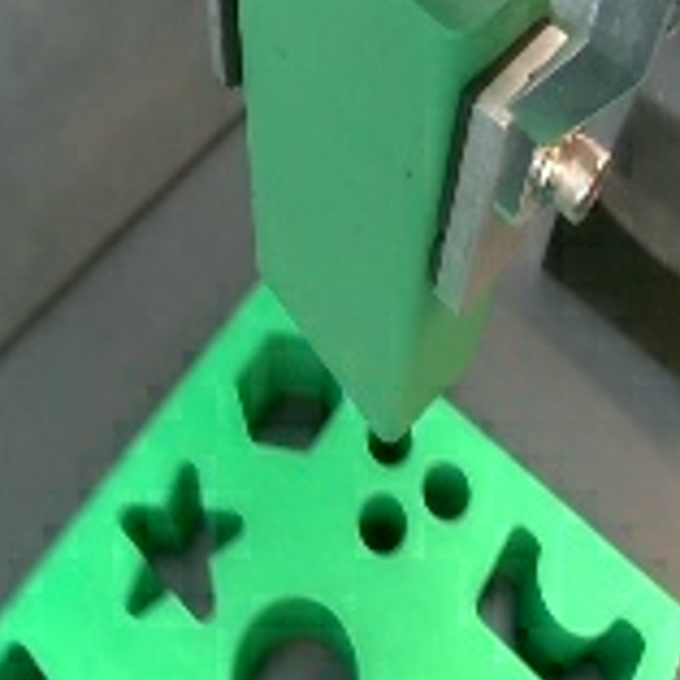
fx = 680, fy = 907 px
between point (6, 15) and point (110, 660) which is further from camera
=> point (6, 15)
distance camera point (404, 508)
[cm] Round it.
=> 31 cm
When you look at this photo, can you tell me which of the two, point (396, 621) or point (119, 32), is positioned farther away from the camera that took it?
=> point (119, 32)
Compared with point (67, 361), is point (469, 19) closer to the camera? Reply YES or NO.
=> YES
How far off is point (469, 19) from point (119, 32) (cm)? Round it.
=> 36 cm
